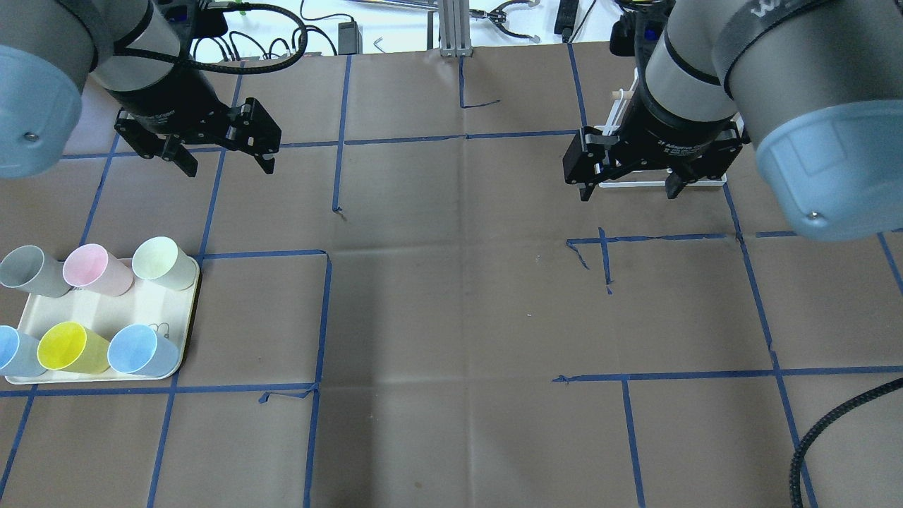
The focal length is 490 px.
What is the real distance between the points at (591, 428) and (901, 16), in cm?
63.9
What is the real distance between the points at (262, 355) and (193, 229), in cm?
29.7
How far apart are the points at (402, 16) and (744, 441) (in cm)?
115.5
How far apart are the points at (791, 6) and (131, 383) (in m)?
0.957
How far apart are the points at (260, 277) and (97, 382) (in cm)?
30.3
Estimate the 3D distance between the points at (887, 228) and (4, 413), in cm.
113.2
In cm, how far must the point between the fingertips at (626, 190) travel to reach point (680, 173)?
7.3
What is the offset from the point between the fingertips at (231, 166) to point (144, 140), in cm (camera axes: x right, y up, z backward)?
-7.2, 2.0, 4.6
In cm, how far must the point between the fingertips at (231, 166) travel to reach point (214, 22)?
16.3
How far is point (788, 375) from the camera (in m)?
0.764
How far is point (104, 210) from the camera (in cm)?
95.5
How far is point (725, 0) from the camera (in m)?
0.263
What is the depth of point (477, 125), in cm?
99.1
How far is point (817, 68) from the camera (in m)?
0.224
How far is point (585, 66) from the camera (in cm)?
103.8
